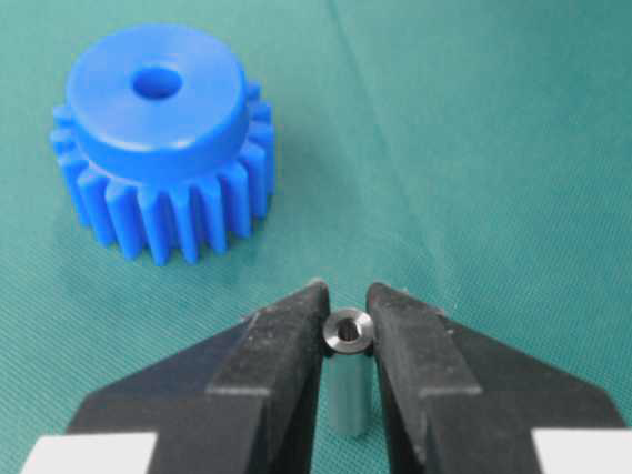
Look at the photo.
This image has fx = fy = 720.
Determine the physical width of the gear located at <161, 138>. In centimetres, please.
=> 6.4cm
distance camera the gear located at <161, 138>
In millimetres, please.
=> 194mm
